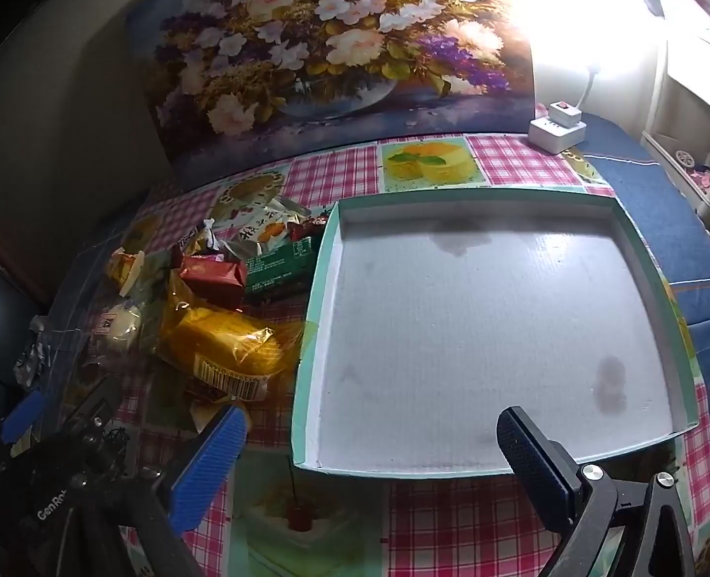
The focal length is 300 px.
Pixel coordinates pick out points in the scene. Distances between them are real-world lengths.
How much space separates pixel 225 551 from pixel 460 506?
17.5 cm

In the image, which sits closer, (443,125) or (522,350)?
(522,350)

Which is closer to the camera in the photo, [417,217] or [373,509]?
[373,509]

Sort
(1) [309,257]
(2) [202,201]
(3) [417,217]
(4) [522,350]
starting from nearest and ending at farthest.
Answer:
1. (4) [522,350]
2. (1) [309,257]
3. (3) [417,217]
4. (2) [202,201]

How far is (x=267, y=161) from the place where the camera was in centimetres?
43.3

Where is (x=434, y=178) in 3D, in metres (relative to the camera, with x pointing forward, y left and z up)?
(0.320, -0.089, 0.126)

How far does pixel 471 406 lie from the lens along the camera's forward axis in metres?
0.176

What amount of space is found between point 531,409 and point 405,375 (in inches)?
3.62

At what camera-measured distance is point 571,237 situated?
0.232 meters

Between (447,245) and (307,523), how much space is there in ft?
0.809

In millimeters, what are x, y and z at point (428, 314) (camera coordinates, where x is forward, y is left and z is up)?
(223, -56, -19)

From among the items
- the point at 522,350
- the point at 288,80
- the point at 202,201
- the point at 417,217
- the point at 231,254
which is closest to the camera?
the point at 522,350

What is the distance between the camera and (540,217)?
0.253 metres

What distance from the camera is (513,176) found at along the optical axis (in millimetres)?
299

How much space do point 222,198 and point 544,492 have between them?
1.562 ft

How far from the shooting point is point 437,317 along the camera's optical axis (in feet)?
0.721

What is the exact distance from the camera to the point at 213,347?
16.8 cm

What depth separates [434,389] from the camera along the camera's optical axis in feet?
0.622

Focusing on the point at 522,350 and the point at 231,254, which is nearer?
the point at 522,350

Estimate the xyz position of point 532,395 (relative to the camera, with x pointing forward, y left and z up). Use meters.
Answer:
(0.168, -0.119, -0.069)

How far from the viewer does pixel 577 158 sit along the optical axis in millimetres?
303

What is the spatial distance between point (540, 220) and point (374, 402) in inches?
9.07

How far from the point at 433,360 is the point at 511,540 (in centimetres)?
13.8
